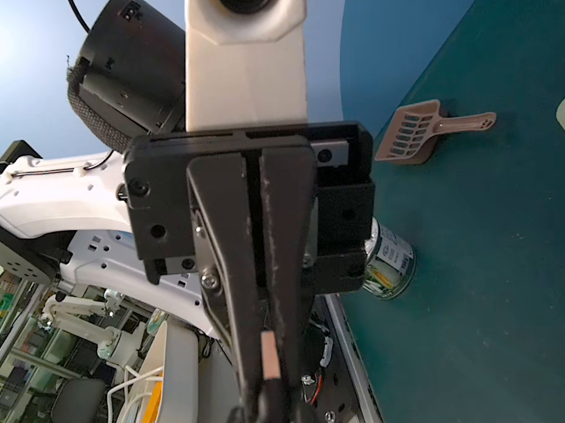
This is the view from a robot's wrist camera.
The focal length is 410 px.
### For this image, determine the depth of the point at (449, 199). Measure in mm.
496

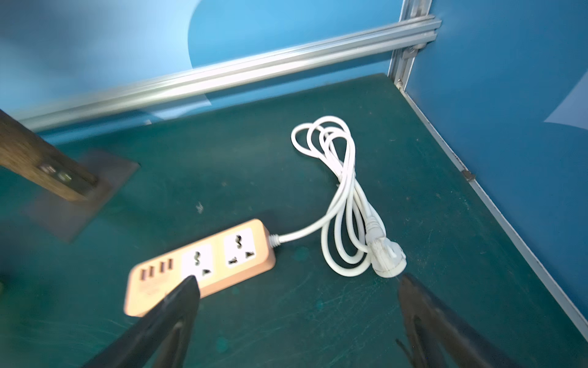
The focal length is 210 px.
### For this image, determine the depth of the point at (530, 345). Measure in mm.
188

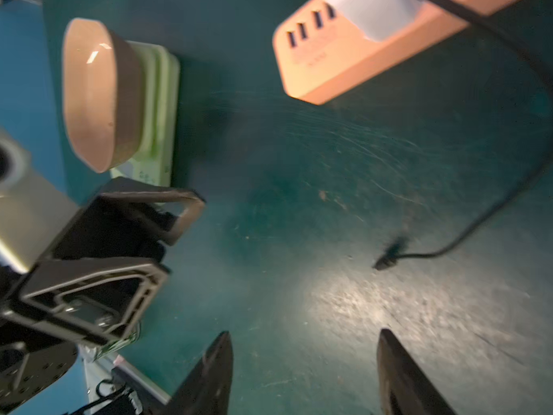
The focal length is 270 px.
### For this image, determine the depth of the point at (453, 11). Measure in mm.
119

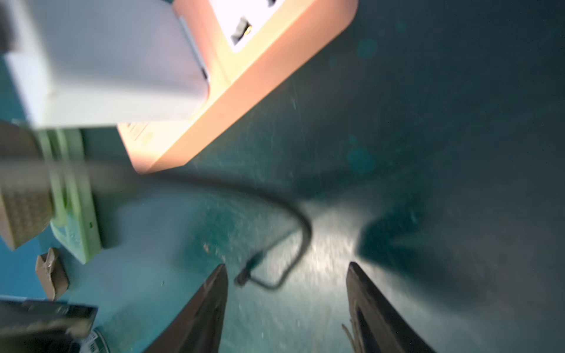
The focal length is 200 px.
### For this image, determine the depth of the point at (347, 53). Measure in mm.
90

